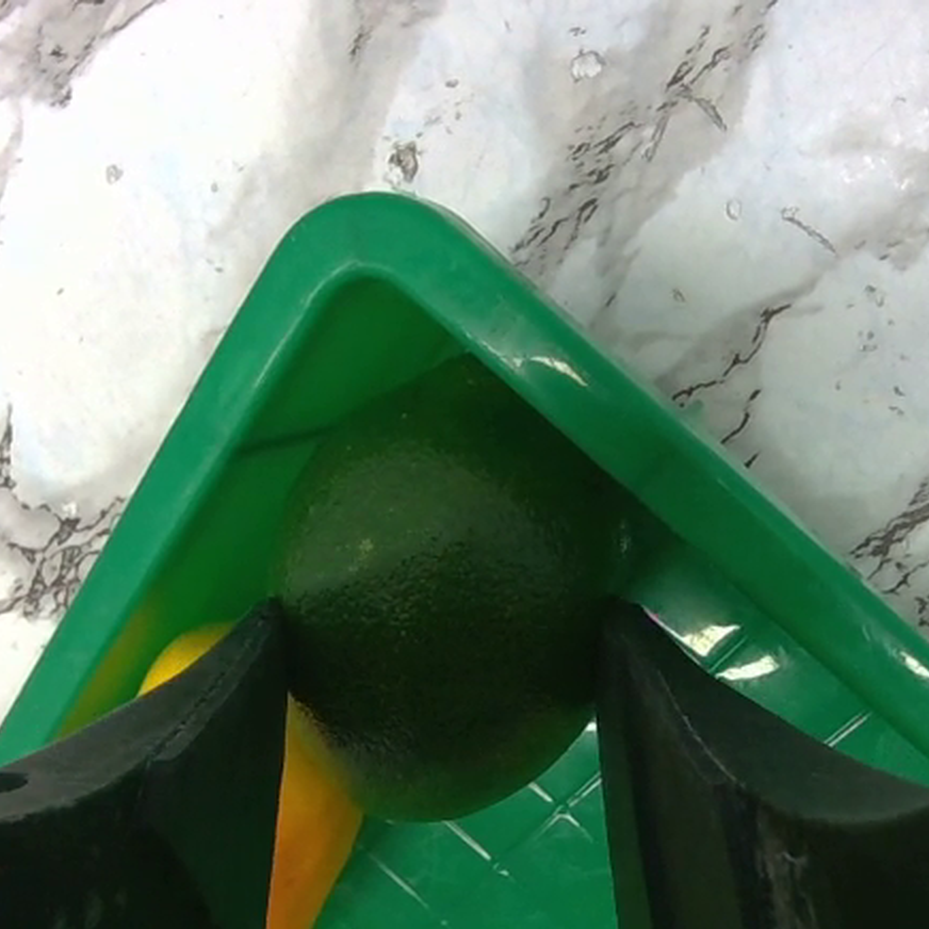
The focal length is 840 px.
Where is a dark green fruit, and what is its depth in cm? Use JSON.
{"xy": [452, 533], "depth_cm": 12.6}
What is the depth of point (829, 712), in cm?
17.6
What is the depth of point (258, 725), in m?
0.11
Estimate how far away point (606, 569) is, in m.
0.14
